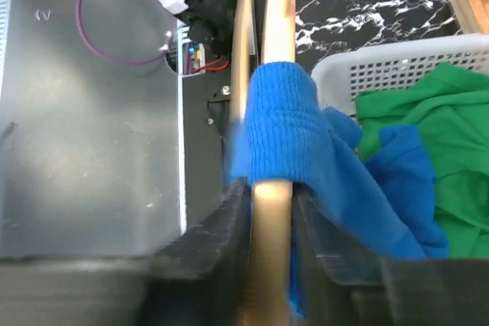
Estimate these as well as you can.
<question>How far forward along the gripper's axis does the green garment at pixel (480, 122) sit relative to the gripper's fingertips? Tell me briefly.</question>
<answer>19.9 cm ahead.</answer>
<question>How far is the white basket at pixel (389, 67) in front of your fingers, counting only the gripper's forward direction? Tell me briefly.</question>
<answer>Looks like 28.9 cm.</answer>
<question>Left or right: where is the white basket relative to the jaws? Tell me briefly.</question>
<answer>Looks like right.</answer>
